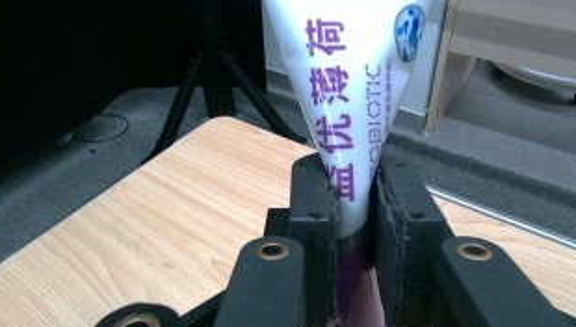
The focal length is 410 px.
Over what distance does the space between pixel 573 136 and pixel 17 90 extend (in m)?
1.84

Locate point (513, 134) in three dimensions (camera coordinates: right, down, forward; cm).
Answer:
(80.7, -10.3, 139.0)

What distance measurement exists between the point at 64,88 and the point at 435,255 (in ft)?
5.06

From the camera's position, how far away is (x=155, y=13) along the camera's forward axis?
4.995ft

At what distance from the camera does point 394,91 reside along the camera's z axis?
8.3 cm

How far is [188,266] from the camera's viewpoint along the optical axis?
364 mm

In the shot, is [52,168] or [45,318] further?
[52,168]

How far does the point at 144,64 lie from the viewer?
5.184ft

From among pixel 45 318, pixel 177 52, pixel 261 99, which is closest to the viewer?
pixel 45 318

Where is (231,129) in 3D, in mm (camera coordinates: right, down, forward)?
(-72, -44, 525)

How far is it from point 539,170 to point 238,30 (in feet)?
3.51

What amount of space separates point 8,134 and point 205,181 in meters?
1.17

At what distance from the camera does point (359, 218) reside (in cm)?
9.0

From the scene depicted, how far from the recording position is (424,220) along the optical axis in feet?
0.24

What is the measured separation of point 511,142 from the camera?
136.2cm

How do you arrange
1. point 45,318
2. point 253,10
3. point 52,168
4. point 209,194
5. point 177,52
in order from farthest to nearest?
point 177,52, point 52,168, point 253,10, point 209,194, point 45,318

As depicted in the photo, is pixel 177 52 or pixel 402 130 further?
pixel 177 52

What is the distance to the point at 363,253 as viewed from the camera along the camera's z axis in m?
0.09

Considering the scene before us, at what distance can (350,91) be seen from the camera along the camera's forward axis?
80 mm

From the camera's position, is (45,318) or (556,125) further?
(556,125)

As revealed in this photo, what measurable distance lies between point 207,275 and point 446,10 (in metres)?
1.14

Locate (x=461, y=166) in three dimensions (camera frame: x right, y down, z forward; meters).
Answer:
(0.569, 0.009, 1.287)

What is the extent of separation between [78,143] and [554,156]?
170.1 cm
